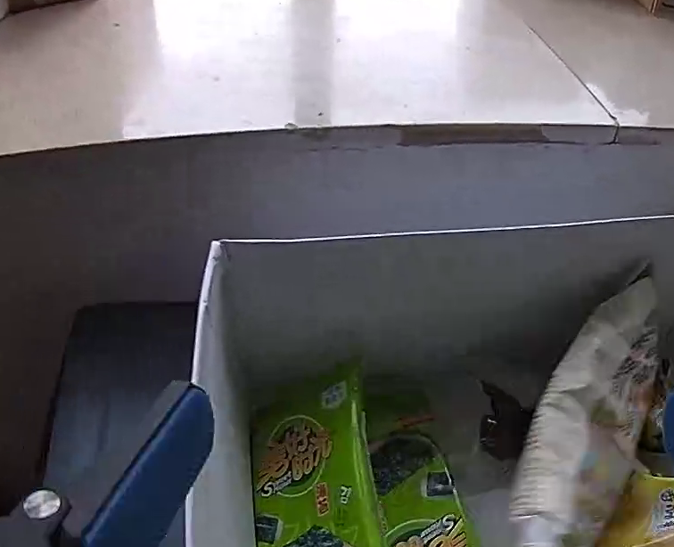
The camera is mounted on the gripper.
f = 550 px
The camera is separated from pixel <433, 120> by 30.2 cm.
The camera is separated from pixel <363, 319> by 27.9 cm.
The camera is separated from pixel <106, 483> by 8.2 cm.
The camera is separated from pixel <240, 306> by 26.8 cm.
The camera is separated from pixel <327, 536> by 22.6 cm.
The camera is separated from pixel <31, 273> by 35.0 cm.
